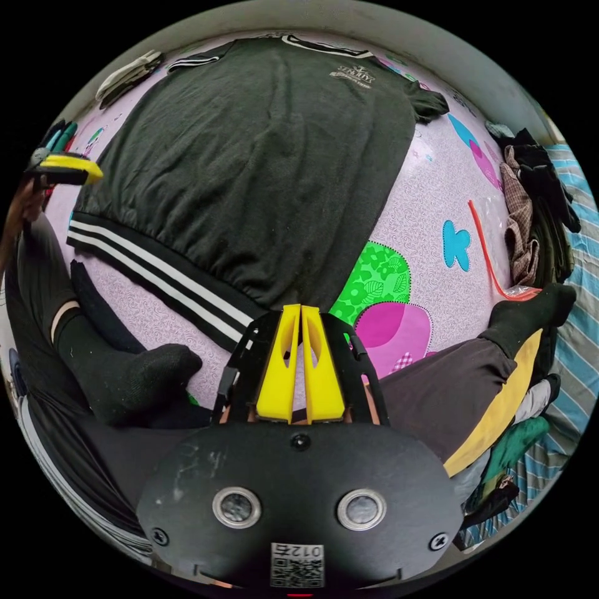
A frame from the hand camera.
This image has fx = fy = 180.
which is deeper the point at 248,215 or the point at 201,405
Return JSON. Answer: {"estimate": "point at 201,405"}
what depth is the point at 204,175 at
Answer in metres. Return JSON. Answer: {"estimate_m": 0.170}
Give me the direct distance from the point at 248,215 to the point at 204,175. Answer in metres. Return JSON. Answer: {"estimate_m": 0.086}
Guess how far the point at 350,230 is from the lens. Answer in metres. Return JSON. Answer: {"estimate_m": 0.209}
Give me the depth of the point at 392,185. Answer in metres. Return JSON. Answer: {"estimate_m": 0.204}
